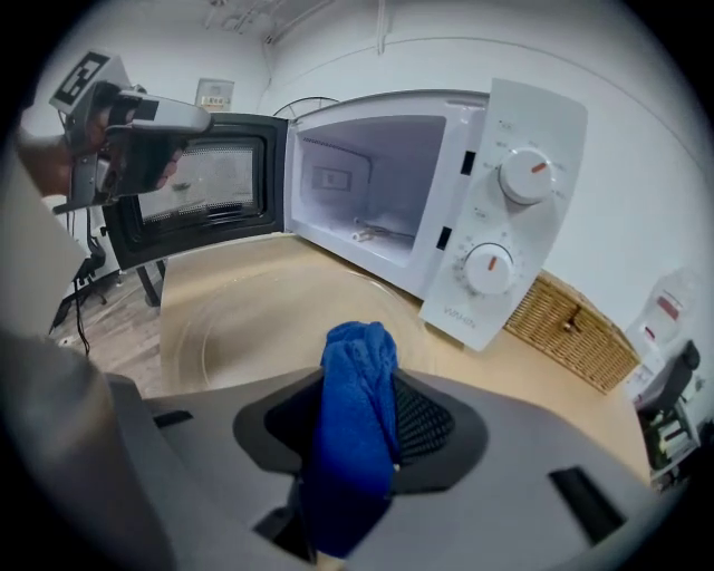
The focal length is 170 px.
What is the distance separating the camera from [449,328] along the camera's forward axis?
0.163 meters

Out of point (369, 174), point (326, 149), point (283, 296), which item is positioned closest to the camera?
point (283, 296)

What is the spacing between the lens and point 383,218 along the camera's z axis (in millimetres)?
486

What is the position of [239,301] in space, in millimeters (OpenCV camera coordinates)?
(-143, 19, 174)

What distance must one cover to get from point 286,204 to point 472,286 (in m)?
0.366

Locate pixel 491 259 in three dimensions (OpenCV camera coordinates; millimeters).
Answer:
(98, -20, 107)

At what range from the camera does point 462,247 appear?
131 mm

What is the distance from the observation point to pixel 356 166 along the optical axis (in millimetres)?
413

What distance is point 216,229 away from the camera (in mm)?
254

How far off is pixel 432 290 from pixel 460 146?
15.0 cm

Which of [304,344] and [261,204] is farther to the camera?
[261,204]

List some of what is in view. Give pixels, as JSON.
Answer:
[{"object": "blue cloth", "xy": [355, 413]}]

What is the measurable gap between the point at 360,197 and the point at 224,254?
1.310ft

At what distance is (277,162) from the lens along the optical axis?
10.47 inches

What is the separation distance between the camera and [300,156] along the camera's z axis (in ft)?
0.926

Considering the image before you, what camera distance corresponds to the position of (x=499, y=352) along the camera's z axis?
0.166m

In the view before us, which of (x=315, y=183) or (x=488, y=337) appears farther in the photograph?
(x=315, y=183)

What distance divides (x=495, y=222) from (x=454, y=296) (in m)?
0.074
